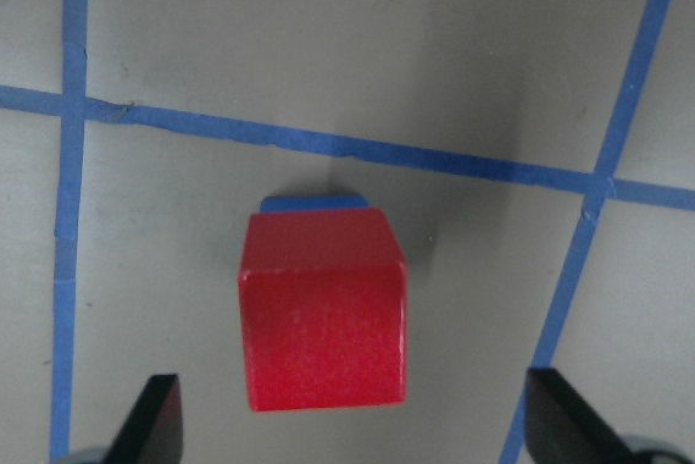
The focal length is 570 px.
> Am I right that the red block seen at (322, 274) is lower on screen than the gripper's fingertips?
no
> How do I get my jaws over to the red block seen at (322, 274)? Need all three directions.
0.7 cm to the left, 2.9 cm up, 0.9 cm forward
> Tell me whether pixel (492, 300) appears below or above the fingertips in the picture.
above
